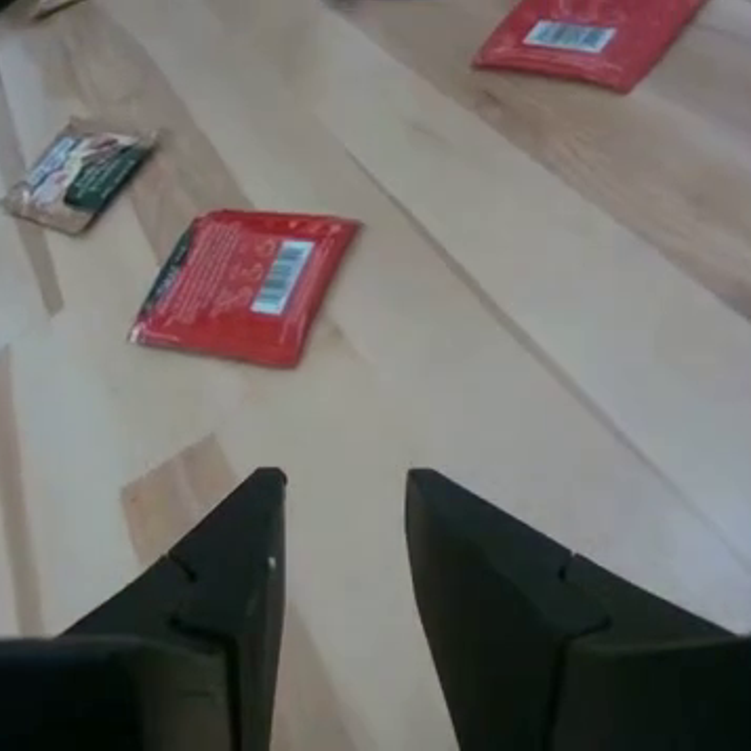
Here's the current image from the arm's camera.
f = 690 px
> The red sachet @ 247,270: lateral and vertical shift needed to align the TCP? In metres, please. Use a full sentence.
The planar move that aligns the end effector with the red sachet @ 247,270 is 0.023 m to the left and 0.005 m up.
